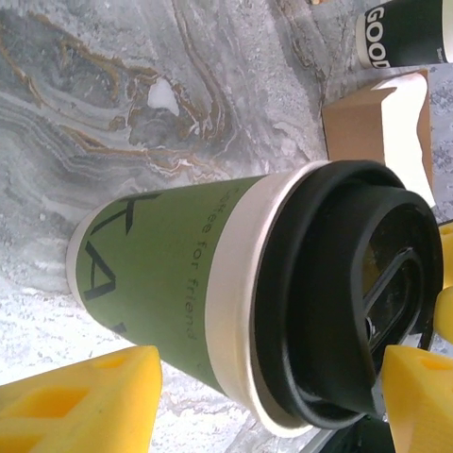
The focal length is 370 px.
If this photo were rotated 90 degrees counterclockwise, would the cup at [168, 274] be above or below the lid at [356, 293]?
below
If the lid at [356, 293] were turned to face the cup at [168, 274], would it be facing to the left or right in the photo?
left
